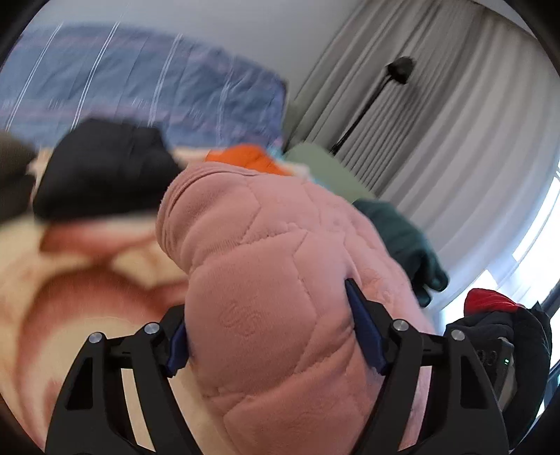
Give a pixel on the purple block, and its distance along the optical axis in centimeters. I can't see the purple block here.
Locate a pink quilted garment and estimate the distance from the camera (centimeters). column 280, row 252, 9.3 cm
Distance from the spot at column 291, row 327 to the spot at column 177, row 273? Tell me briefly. Somewhere around 19.8 cm.
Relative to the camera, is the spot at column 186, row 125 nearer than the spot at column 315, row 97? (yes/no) yes
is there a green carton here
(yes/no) no
